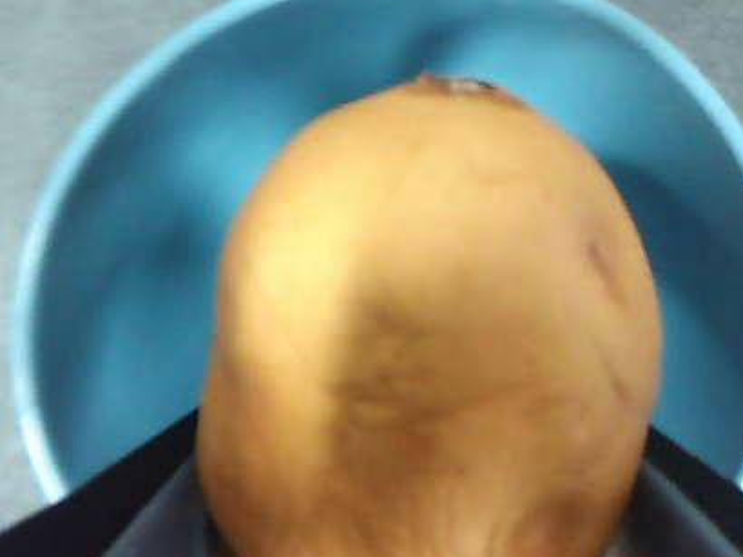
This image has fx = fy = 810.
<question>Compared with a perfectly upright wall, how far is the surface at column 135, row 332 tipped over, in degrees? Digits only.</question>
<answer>24</answer>
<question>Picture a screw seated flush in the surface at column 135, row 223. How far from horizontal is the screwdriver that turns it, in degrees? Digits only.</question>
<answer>27</answer>
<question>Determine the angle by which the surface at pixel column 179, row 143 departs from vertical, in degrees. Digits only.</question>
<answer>29</answer>
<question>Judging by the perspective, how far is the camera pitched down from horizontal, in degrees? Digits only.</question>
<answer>74</answer>
